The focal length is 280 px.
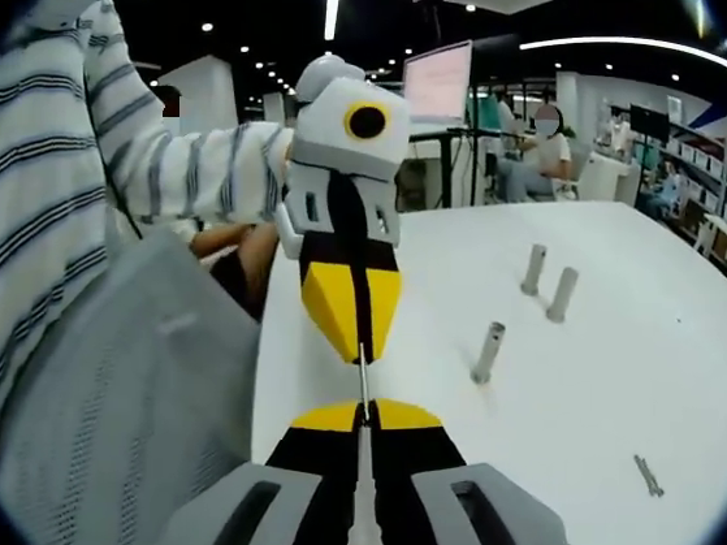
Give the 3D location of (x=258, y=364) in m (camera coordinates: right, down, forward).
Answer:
(-0.105, 0.092, 0.251)

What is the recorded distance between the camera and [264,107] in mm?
4638

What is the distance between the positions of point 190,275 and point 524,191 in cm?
198.2

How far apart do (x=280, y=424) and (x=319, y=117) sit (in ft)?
0.745

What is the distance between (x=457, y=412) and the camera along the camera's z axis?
19.2 centimetres

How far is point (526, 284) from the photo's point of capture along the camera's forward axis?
31.0 centimetres

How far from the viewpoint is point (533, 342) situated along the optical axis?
242mm

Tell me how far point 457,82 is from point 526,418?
0.693 m

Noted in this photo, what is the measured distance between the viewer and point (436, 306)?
0.310 m

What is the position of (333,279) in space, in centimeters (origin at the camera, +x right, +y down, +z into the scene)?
(-1.4, 0.3, 12.7)

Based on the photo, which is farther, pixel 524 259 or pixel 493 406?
pixel 524 259

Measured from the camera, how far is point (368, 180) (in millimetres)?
186

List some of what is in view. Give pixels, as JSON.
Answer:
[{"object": "striped sleeve", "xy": [195, 173]}]

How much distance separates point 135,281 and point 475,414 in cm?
31.0

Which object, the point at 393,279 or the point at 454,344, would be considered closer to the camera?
the point at 393,279

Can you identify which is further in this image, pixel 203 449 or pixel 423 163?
pixel 423 163

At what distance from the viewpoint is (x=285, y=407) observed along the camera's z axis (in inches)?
8.23

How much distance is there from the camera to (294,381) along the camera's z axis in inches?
9.17
